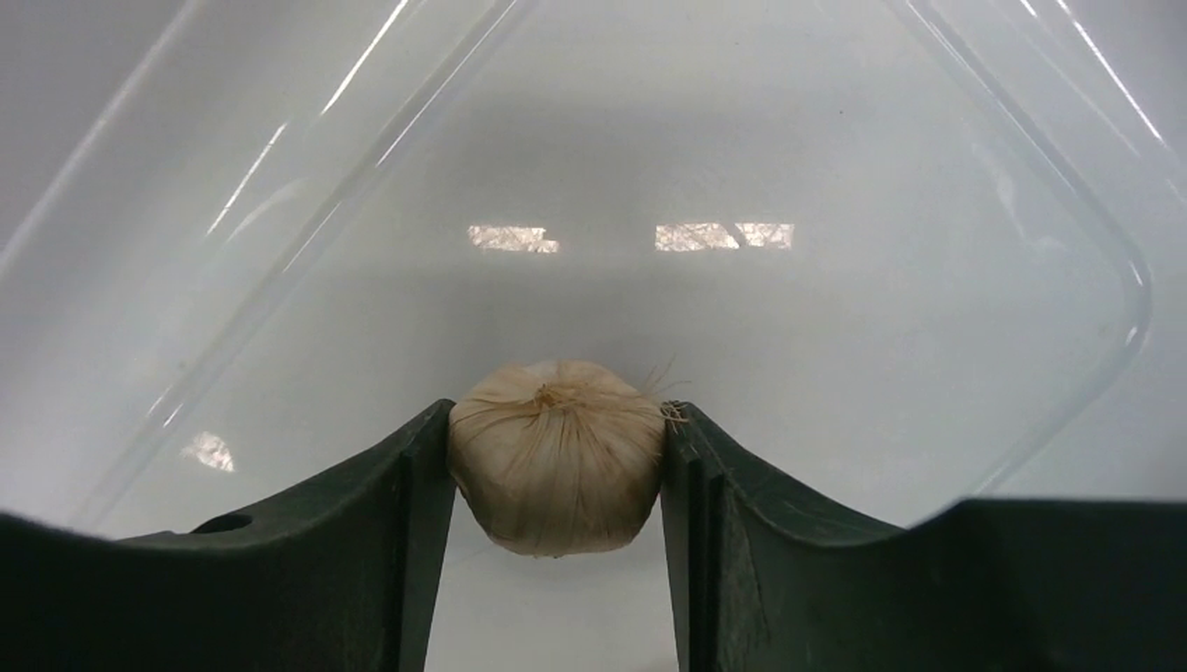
Question: How wide is the pale garlic-like bulb located at (x=555, y=427), for grasping purposes in cm? Say it as you would aloud.
Answer: four centimetres

